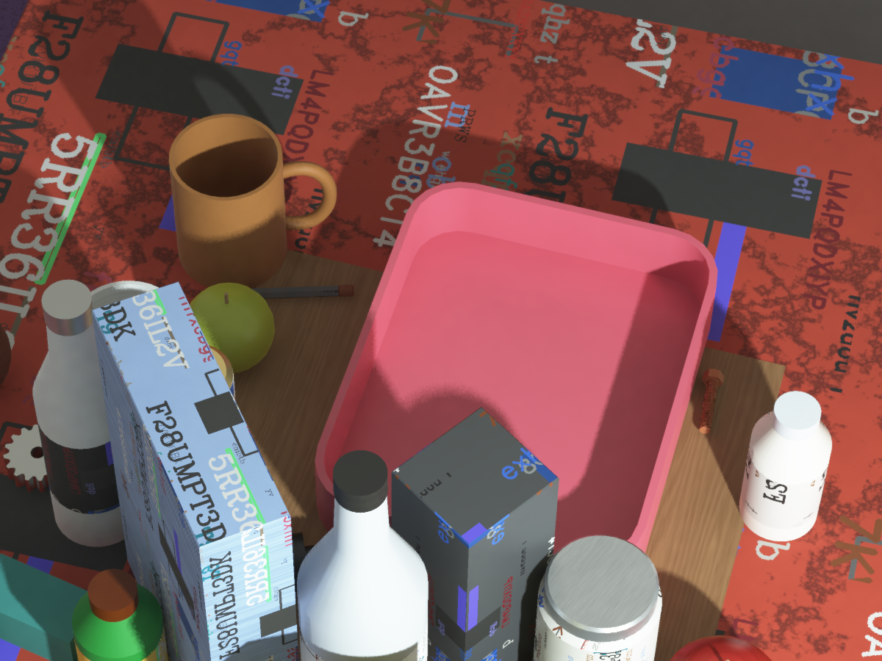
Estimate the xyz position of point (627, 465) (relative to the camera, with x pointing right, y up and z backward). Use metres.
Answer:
(0.126, -0.091, -1.904)

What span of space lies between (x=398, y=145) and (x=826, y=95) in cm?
32.3

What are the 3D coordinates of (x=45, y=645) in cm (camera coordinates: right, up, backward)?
(-25.2, -20.1, -179.8)

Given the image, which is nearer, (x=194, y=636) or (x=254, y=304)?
(x=194, y=636)

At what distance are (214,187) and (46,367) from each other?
0.309 m

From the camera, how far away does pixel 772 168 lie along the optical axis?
206.6 centimetres

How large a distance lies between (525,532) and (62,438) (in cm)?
30.5

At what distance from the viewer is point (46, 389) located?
1747mm

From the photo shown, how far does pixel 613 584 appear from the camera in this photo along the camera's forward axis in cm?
170.4

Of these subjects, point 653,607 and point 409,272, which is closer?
point 653,607

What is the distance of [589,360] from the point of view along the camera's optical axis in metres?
1.955

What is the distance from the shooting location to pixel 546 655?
1736mm

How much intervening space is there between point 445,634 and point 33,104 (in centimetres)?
58.7

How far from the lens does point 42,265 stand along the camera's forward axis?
2004mm

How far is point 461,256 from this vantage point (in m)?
2.009

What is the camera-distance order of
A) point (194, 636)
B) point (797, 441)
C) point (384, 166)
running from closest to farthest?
1. point (194, 636)
2. point (797, 441)
3. point (384, 166)

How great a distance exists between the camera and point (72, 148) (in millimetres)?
2069

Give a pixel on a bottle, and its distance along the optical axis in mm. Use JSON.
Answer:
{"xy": [362, 576], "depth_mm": 1588}
